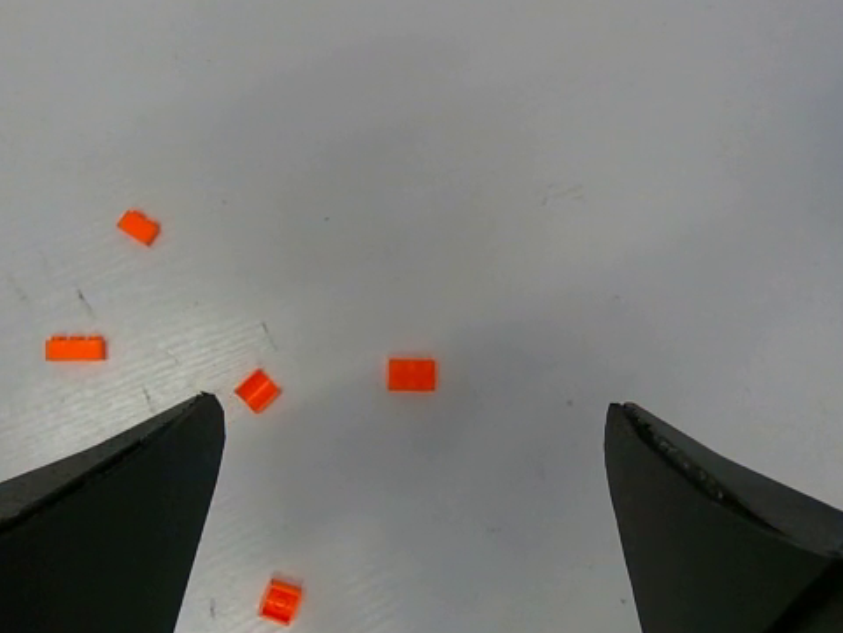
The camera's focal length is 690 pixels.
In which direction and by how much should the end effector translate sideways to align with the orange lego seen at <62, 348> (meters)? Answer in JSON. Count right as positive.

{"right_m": -0.171}

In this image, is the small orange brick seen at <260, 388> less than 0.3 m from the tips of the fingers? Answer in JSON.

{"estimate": true}

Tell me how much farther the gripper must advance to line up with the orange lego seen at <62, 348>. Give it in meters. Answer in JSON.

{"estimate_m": 0.112}

